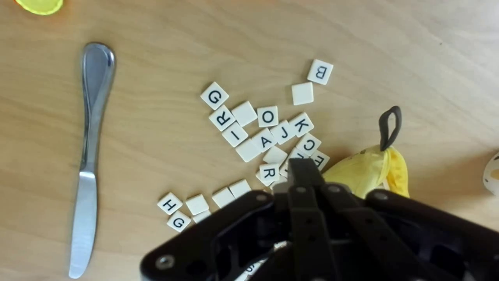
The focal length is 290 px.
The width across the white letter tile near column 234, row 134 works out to 1.9 cm.
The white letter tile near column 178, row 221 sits 29.7 cm from the camera.
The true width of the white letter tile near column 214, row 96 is 1.9 cm.
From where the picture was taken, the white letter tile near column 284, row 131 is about 27.0 cm away.
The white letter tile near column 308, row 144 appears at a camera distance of 27.7 cm.
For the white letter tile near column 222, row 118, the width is 1.8 cm.
